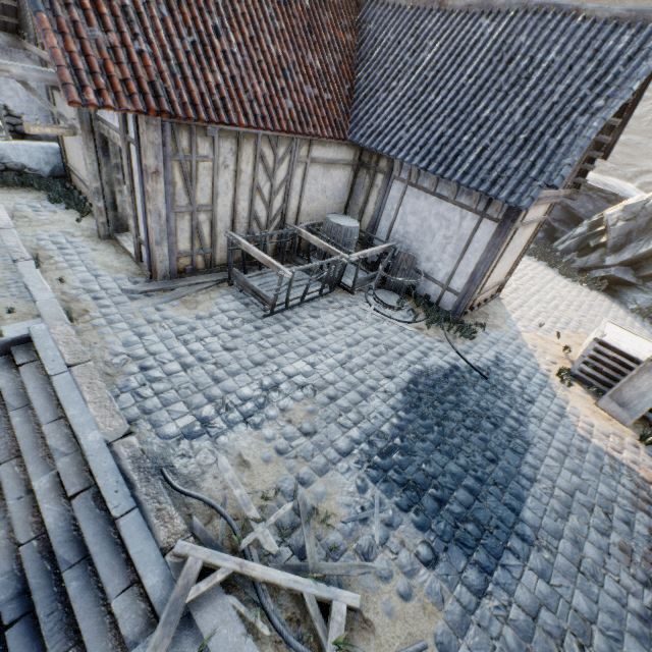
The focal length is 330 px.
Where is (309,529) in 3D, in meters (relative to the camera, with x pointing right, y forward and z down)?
(-0.18, 3.52, 2.20)

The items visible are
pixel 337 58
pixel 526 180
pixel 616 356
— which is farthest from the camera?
pixel 337 58

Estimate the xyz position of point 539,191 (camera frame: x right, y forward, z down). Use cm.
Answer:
(363, 554, -229)

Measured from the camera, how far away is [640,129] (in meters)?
47.3

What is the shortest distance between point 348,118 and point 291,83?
1.61 metres

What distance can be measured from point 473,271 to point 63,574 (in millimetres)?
8034

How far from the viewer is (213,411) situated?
4.47 metres

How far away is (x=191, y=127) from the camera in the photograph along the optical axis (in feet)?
17.3

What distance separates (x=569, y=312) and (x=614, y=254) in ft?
16.3

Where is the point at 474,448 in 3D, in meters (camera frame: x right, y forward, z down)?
(2.27, 5.00, 1.88)

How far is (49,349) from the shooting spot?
4613mm

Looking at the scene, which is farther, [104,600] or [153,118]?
[153,118]

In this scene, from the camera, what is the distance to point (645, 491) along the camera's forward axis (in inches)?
201

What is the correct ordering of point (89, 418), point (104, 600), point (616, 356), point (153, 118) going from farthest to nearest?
point (616, 356) → point (153, 118) → point (89, 418) → point (104, 600)

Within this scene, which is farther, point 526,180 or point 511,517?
point 526,180

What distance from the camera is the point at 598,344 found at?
7.41 metres

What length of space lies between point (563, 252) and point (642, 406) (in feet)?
33.7

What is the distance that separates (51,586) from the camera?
3.15m

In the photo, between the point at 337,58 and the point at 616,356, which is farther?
the point at 337,58

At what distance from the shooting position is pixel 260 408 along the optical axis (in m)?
4.68

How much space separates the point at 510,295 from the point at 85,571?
11.2 meters

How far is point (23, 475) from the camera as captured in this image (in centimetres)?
382

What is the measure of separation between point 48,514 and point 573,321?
12.2 metres
